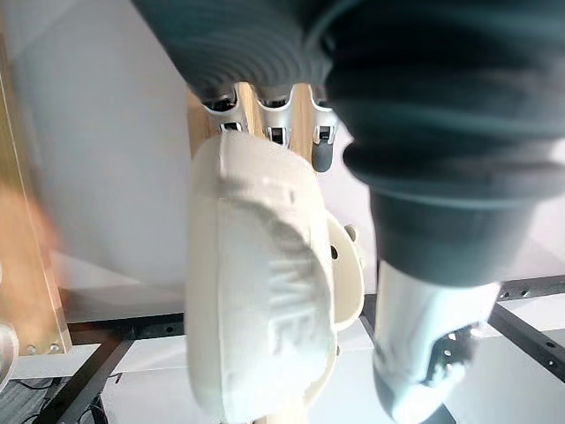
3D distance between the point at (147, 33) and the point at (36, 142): 0.215 m.
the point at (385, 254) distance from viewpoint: 0.065 m.
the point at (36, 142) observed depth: 0.363 m.
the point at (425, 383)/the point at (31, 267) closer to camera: The point at (425, 383).
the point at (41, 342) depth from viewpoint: 0.366 m.
